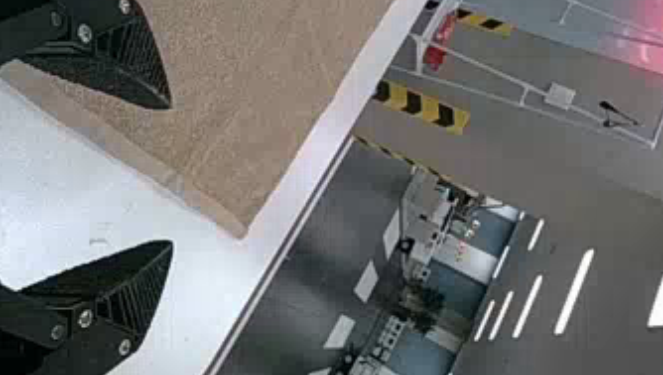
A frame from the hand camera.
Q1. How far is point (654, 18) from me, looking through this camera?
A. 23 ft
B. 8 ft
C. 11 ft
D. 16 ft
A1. B

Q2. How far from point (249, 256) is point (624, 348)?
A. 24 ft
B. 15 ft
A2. B

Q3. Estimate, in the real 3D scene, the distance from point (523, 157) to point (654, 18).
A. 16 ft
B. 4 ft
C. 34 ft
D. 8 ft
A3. B

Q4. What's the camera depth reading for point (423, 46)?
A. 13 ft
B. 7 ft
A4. B

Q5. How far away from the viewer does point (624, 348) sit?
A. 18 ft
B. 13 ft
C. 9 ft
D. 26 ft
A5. B

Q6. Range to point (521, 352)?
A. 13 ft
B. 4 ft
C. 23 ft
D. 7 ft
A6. C

